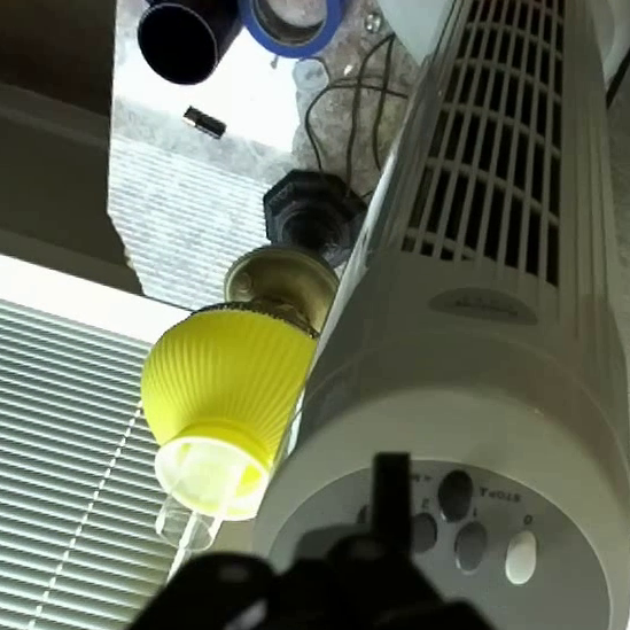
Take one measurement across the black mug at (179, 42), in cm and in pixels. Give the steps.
Real size ≈ 9.3 cm
Opposite edges: (138, 42), (232, 42)
Size in the image = 232 - 138 = 94 px
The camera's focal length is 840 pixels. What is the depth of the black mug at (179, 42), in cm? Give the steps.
Distance from the camera = focal length * real size / size in the image = 840 * 9.3 / 94 = 83.1 cm
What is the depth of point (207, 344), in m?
0.749
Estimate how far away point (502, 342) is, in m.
0.294
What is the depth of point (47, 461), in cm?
109.8
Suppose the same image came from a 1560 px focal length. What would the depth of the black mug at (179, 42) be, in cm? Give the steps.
Distance from the camera = focal length * real size / size in the image = 1560 * 9.3 / 94 = 154.3 cm
